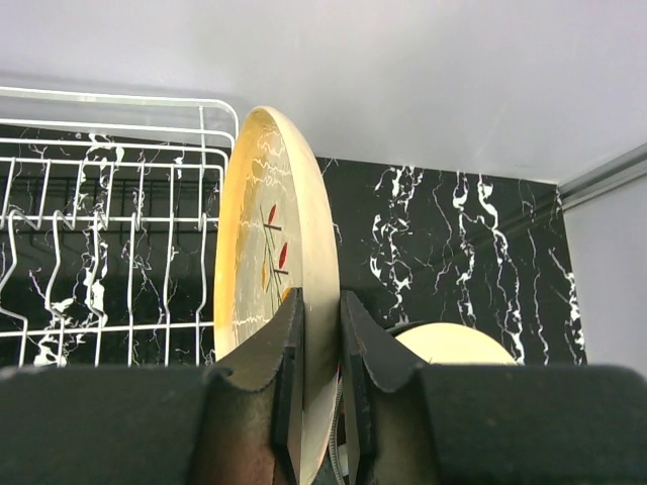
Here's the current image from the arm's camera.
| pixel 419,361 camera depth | 0.080 meters. |
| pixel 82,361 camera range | 0.376 meters. |
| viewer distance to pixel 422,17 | 0.286 meters. |
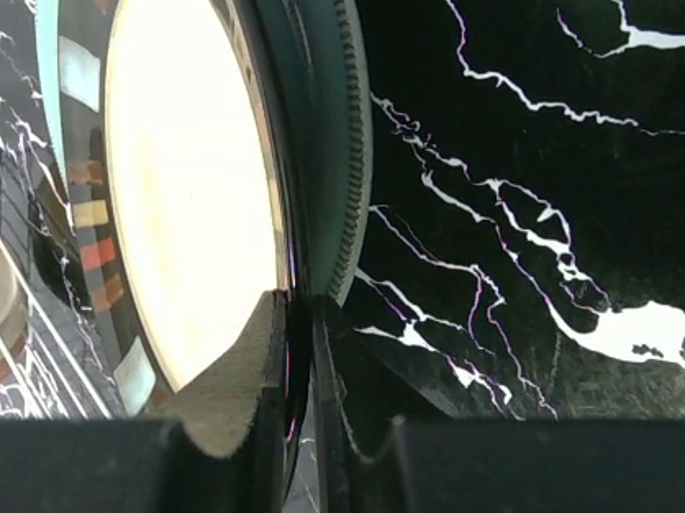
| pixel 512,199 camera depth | 0.166 meters. |
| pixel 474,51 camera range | 0.162 meters. |
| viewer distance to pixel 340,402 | 0.088 meters. |
